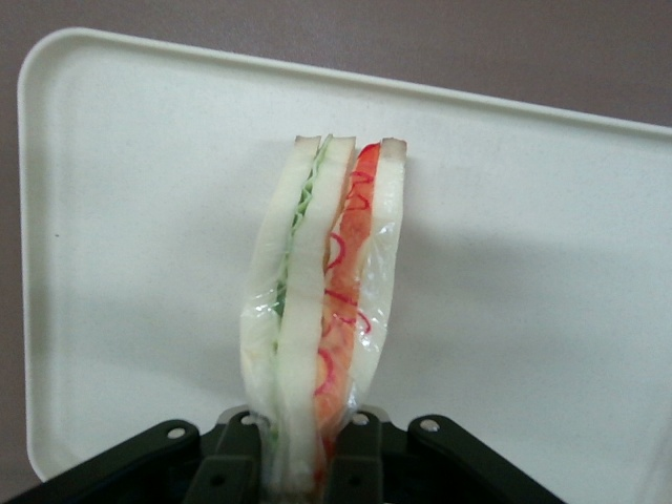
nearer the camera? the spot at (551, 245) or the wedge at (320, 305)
the wedge at (320, 305)
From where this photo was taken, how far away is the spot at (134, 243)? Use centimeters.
21.8 cm
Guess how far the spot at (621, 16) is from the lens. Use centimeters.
18.3 cm
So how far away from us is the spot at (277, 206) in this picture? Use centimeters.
14.0 cm
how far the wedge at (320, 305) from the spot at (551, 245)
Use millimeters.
143 mm
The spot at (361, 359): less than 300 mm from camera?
yes
